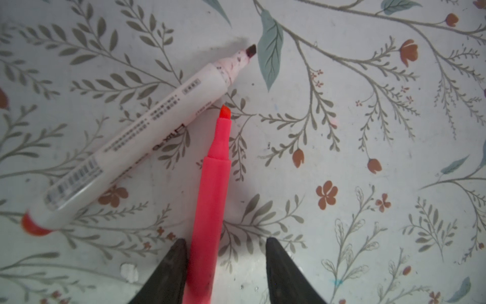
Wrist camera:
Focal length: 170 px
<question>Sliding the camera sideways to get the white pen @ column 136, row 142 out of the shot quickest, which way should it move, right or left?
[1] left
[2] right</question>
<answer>[2]</answer>
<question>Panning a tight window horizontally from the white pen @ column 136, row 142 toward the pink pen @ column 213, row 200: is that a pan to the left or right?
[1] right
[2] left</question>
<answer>[1]</answer>
